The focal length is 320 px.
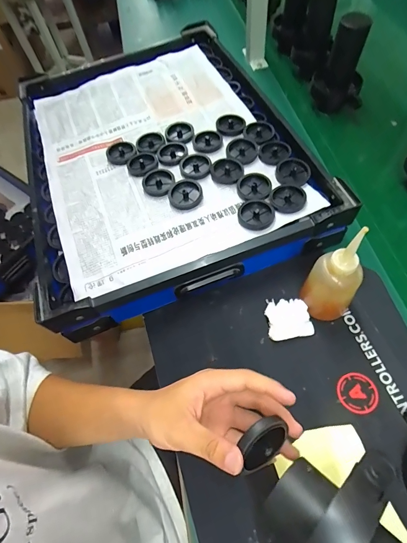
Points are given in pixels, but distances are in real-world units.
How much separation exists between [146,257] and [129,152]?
25.2 cm

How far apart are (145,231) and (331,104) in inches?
18.27

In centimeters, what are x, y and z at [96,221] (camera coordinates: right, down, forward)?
(-17.6, -8.3, 52.2)

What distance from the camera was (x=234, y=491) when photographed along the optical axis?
0.482 meters

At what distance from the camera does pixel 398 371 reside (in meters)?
0.409

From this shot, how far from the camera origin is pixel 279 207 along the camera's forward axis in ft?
1.578

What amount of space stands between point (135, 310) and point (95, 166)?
0.303 metres

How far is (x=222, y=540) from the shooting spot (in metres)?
0.455

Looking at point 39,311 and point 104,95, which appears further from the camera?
point 104,95

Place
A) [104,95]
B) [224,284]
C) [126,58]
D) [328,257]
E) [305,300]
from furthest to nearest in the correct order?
[126,58], [104,95], [224,284], [305,300], [328,257]

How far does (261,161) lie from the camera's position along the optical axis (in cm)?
54.9

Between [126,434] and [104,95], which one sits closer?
[126,434]

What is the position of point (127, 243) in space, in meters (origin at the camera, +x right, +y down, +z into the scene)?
(-0.117, -0.043, 0.486)

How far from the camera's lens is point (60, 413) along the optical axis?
348 mm

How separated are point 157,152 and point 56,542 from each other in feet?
1.812

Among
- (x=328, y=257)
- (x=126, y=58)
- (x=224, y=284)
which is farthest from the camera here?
(x=126, y=58)

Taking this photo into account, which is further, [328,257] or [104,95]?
[104,95]

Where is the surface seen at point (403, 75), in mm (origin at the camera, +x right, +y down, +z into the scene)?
(762, -746, 1212)

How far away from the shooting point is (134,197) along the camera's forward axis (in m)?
0.545

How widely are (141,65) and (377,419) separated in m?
0.939

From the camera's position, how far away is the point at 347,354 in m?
0.425

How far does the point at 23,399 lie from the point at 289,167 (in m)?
0.493

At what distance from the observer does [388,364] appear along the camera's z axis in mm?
415
